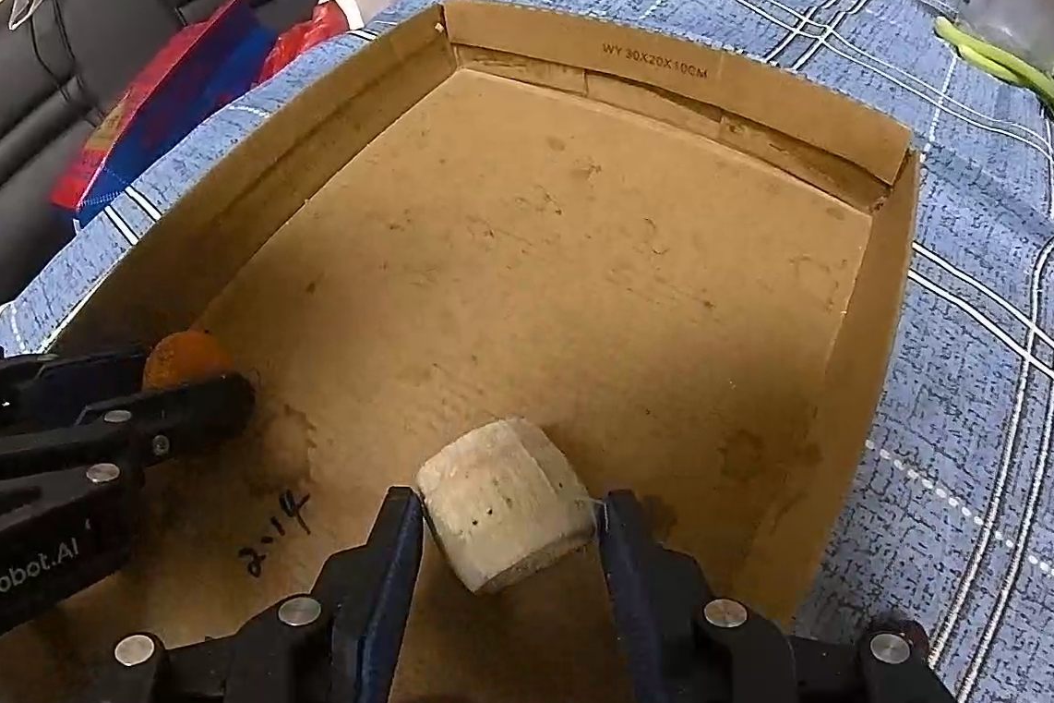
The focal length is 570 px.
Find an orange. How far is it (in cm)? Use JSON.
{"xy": [184, 357], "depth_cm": 14.4}
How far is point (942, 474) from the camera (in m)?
0.126
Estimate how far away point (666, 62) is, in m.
0.182
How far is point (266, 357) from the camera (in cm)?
17.2
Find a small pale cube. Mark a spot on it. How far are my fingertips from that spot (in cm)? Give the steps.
Where the fingertips would meet: pixel (511, 511), depth ≈ 12.9 cm
Small pale cube: pixel (507, 503), depth ≈ 10.9 cm
Ahead = object depth − fingertip depth = 10.9 − 12.9 = -2.0 cm
Right of the fingertips ≈ -0.1 cm
Down from the fingertips ≈ -0.7 cm
Distance = √(ahead² + right² + down²) = √((-2.0)² + (-0.1)² + (-0.7)²) = 2.1 cm
